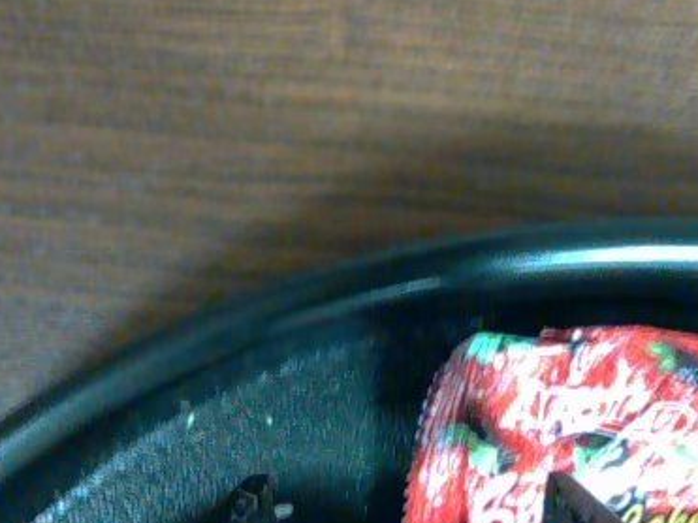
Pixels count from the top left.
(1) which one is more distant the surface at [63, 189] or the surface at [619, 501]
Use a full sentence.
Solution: Of the surface at [63, 189] and the surface at [619, 501], the more remote from the camera is the surface at [63, 189].
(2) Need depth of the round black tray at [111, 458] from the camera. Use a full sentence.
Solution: The range from the camera to the round black tray at [111, 458] is 12.0 centimetres.
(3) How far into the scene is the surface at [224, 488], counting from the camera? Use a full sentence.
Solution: The photo places the surface at [224, 488] at a depth of 12.1 centimetres.
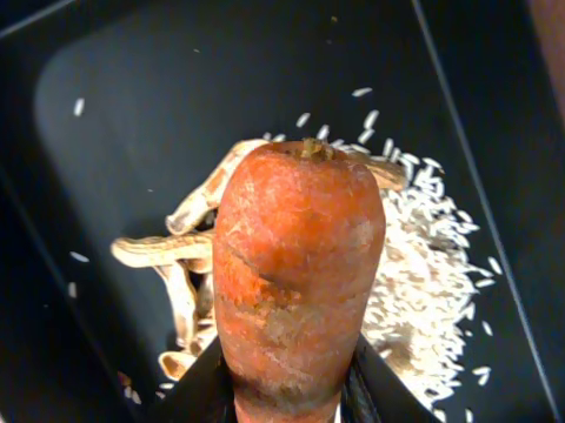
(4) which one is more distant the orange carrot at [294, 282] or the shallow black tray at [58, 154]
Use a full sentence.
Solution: Of the orange carrot at [294, 282] and the shallow black tray at [58, 154], the more remote from the camera is the shallow black tray.
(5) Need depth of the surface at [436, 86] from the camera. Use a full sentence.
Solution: The range from the camera to the surface at [436, 86] is 13.8 centimetres.
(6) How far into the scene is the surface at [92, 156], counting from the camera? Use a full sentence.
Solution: The photo places the surface at [92, 156] at a depth of 14.7 centimetres.
